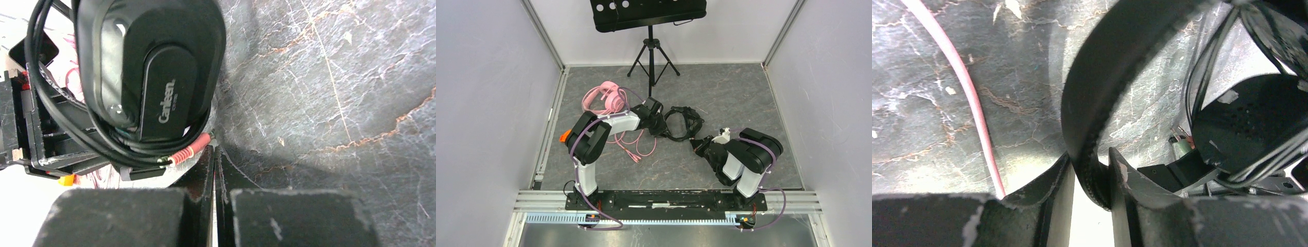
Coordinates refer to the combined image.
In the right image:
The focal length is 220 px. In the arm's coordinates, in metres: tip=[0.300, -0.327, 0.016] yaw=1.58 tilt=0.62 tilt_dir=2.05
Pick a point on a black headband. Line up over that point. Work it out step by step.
Black headband: at (1103, 78)
Where the gripper would land: (1084, 145)
Gap right in the image ≈ -0.014 m (measured in the arm's xy plane; from this camera angle, the point appears right of the landing spot)
Gap up in the image ≈ 0.068 m
Image right, in the arm's axes = (cos(yaw), sin(yaw)) = (cos(1.58), sin(1.58)) = (-0.009, 1.000)
Image up, in the arm's axes = (-sin(yaw), cos(yaw)) = (-1.000, -0.009)
Move = gap right × image right + gap up × image up = -0.014 × (-0.009, 1.000) + 0.068 × (-1.000, -0.009) = (-0.068, -0.015) m
New position = tip + move = (0.300, -0.327) + (-0.068, -0.015) = (0.232, -0.342) m
Distance to move = √((-0.068)² + (-0.015)²) = 0.070 m
Lined up already (within 0.02 m)? 0.070 ≥ 0.02, so no
